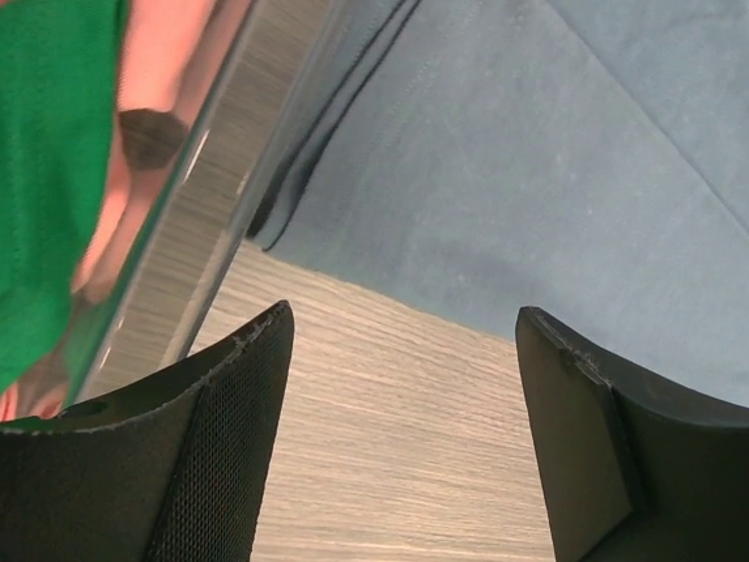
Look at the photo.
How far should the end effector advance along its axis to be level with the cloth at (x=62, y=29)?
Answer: about 1.2 in
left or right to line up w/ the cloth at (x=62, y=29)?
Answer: left
